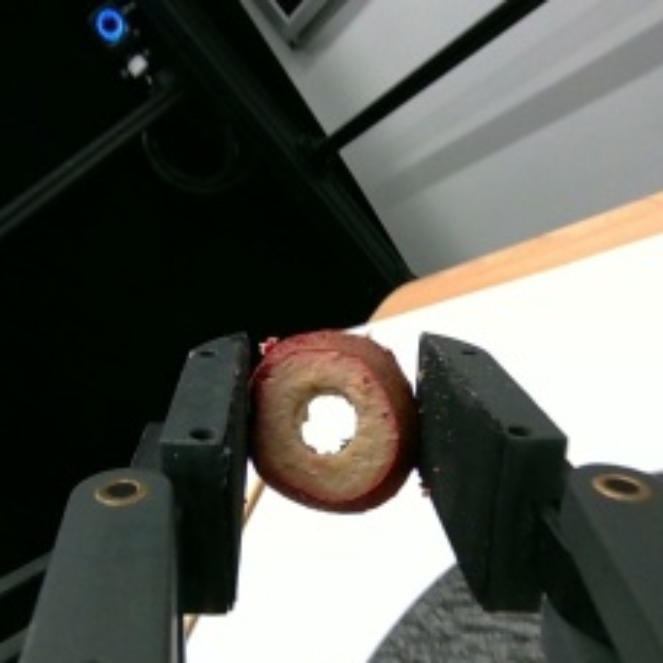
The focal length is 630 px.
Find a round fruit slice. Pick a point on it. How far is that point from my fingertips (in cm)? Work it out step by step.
Where the fingertips would meet: pixel (330, 397), depth ≈ 11.2 cm
Round fruit slice: pixel (327, 362), depth ≈ 8.6 cm
Forward = object depth - fingertip depth = 8.6 - 11.2 = -2.6 cm
Right of the fingertips ≈ -0.3 cm
Down from the fingertips ≈ -0.7 cm
Distance = √(forward² + right² + down²) = √((-2.6)² + (-0.3)² + (-0.7)²) = 2.7 cm
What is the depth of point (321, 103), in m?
1.664
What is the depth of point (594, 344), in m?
0.320
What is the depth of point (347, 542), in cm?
34.0
